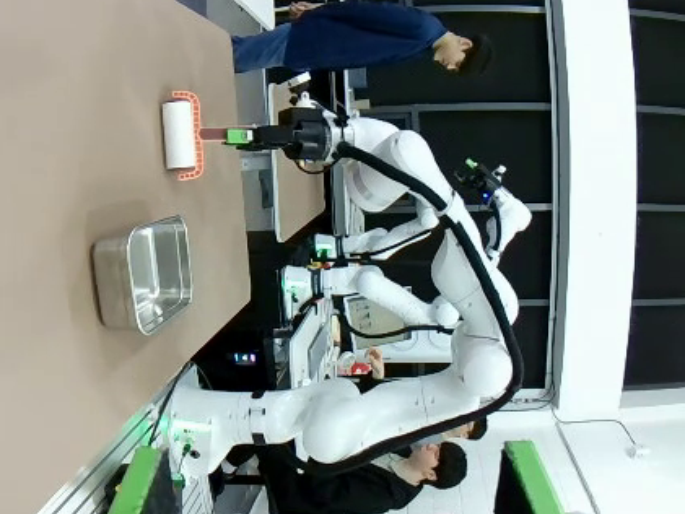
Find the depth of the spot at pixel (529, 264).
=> 4.402 metres
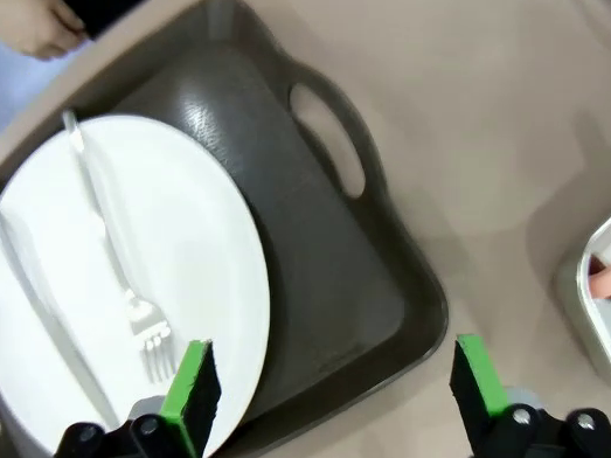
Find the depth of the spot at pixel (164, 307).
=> 0.263 metres
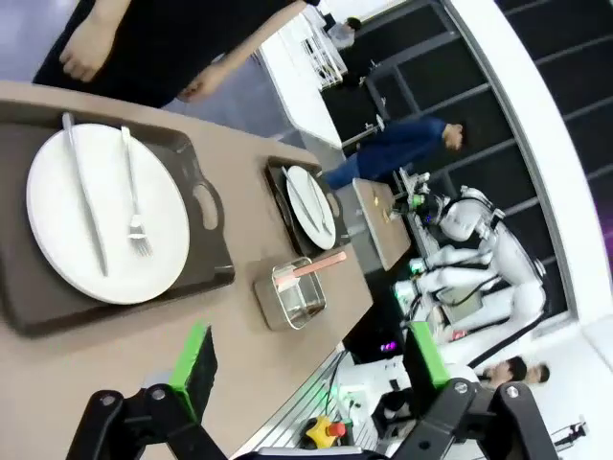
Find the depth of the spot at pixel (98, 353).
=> 0.336 metres
